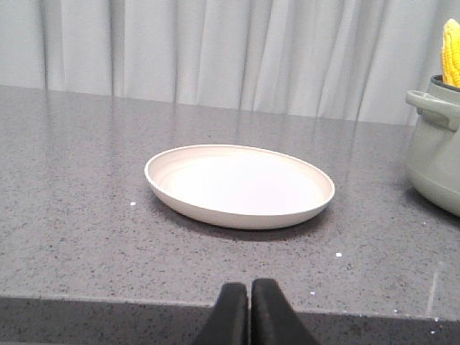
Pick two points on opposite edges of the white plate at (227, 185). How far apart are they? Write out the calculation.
True span ≈ 18.6 cm
Edges: (145, 175), (331, 198)
Span in pixels = sqrt((331 - 145)^2 + (198 - 175)^2) = 187 px
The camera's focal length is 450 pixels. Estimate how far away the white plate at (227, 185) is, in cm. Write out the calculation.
Depth = focal length * true span / span in pixels = 450 * 18.6 / 187 = 44.8 cm
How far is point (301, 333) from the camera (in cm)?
8.9
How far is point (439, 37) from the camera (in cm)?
87.1
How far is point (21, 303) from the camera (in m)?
0.299
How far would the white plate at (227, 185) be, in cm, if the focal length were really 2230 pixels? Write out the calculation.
Depth = focal length * true span / span in pixels = 2230 * 18.6 / 187 = 221.8 cm
